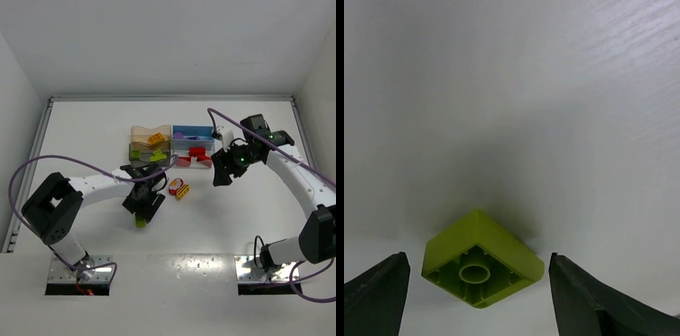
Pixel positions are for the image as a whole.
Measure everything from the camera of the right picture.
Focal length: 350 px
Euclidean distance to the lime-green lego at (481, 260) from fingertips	0.5 cm.
